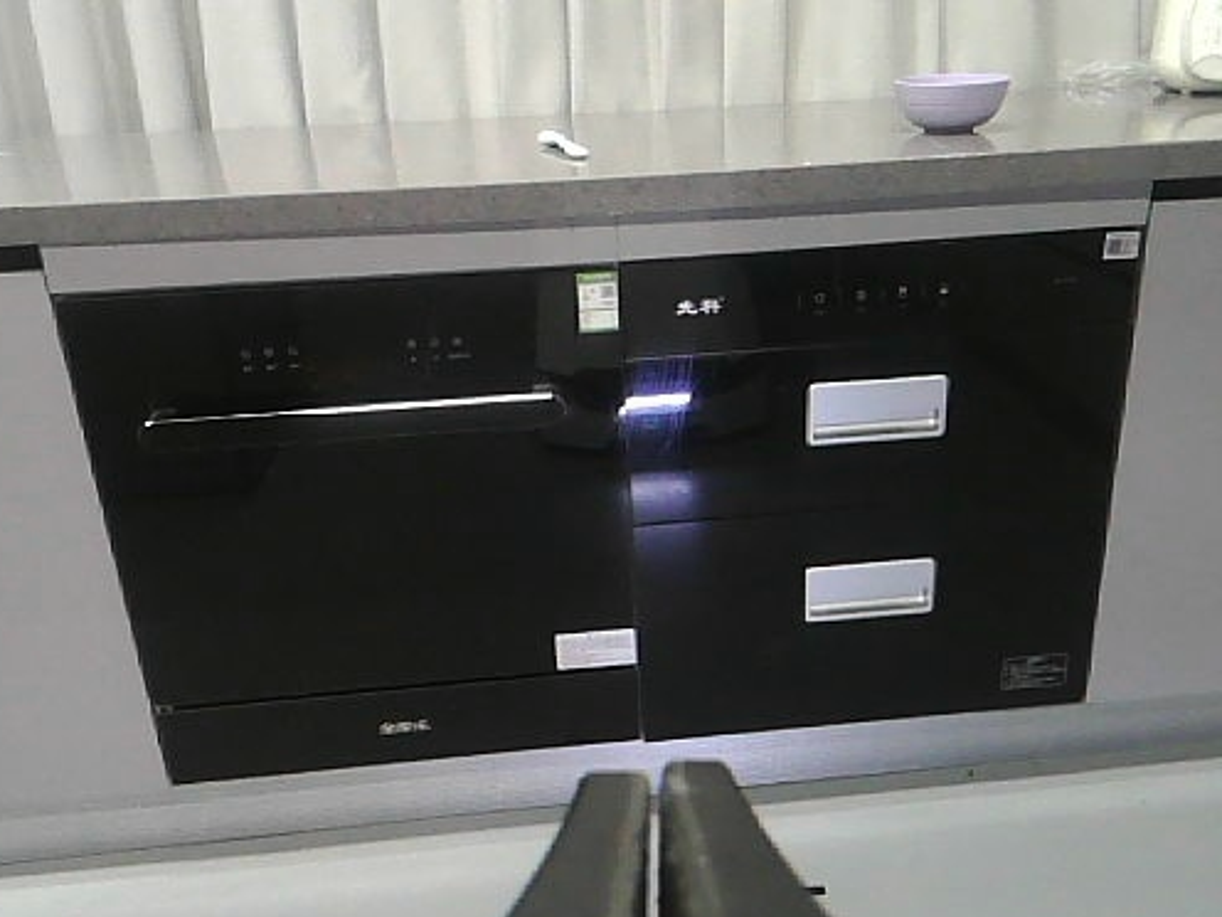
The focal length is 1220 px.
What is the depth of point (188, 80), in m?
1.767
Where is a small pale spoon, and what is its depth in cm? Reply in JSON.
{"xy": [558, 141], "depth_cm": 145.1}
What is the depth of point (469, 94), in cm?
180.2
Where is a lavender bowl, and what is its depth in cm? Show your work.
Location: (952, 99)
Edge pixels: (900, 104), (1001, 104)
Size in the image = 1001 - 900 = 101 px
Actual size ~ 12.3 cm
Depth = focal length * actual size / size in the image = 1220 * 12.3 / 101 = 148.6 cm
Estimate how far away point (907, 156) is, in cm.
135.9
